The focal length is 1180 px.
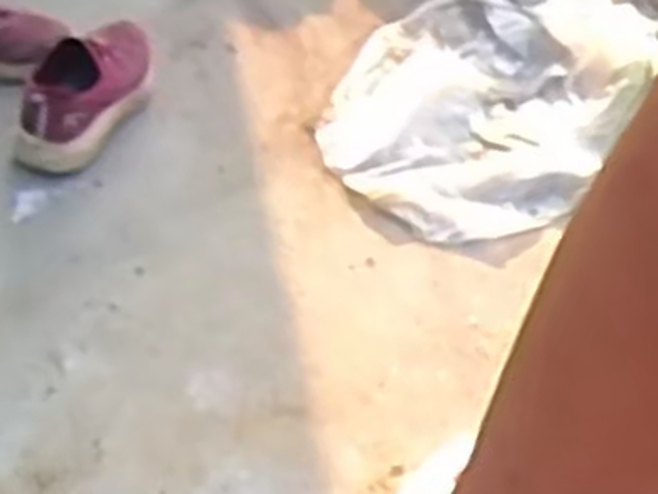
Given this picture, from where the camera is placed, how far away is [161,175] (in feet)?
4.553

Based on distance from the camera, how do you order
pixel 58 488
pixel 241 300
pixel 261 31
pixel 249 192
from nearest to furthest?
pixel 58 488, pixel 241 300, pixel 249 192, pixel 261 31

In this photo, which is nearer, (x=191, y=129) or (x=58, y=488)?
(x=58, y=488)

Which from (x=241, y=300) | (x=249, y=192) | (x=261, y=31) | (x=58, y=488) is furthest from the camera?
(x=261, y=31)

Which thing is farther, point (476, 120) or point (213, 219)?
point (476, 120)

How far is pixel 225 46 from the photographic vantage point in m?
1.593

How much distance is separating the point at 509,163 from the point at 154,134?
0.432 metres

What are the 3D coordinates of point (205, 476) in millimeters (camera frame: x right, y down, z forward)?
(-116, 215, 1102)

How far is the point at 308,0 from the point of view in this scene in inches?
67.79

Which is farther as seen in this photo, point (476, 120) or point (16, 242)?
point (476, 120)

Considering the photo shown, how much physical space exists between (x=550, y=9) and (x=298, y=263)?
585mm

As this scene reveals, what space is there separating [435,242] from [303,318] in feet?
0.662

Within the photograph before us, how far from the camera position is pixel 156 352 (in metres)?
1.202

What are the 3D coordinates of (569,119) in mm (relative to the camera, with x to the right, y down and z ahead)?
(301, -160, 1505)

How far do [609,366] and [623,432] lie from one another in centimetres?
2.1

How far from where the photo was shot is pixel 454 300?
4.223 feet

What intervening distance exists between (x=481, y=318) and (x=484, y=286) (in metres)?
0.053

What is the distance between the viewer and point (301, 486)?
111.3 cm

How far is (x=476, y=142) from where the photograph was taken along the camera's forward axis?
1.505 metres

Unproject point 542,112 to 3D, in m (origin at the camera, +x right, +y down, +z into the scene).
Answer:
(0.271, -0.171, 1.529)

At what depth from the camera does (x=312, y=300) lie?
4.192 ft

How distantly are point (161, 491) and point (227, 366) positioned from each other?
0.160 metres

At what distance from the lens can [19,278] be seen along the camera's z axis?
4.081 feet
